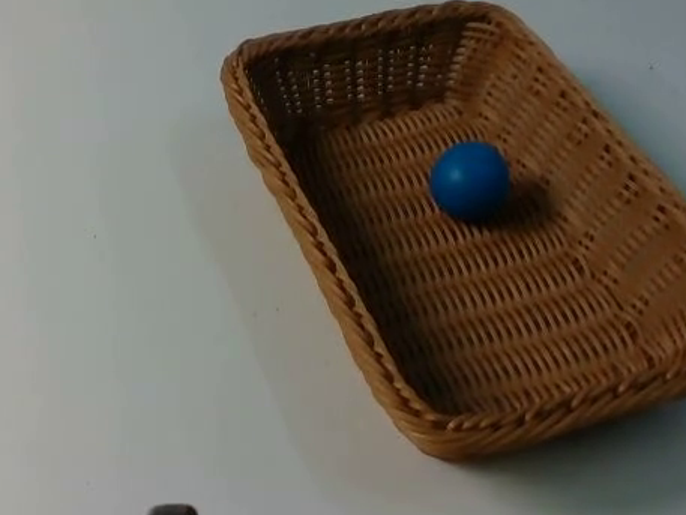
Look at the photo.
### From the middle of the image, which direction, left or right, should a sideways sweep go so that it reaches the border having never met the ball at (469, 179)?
Left.

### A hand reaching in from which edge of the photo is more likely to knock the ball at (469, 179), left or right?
Right.

